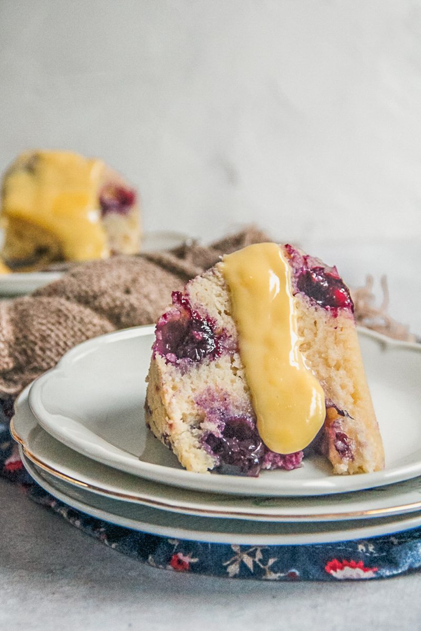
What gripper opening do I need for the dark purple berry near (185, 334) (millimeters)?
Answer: I'd say 21 millimeters.
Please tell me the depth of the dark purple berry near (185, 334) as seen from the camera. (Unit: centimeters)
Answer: The camera is 34.5 centimeters from the dark purple berry near (185, 334).
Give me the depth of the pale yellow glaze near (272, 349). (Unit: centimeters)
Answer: 33.9 centimeters from the camera.
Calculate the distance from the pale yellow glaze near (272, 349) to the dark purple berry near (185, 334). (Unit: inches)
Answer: About 1.2 inches.
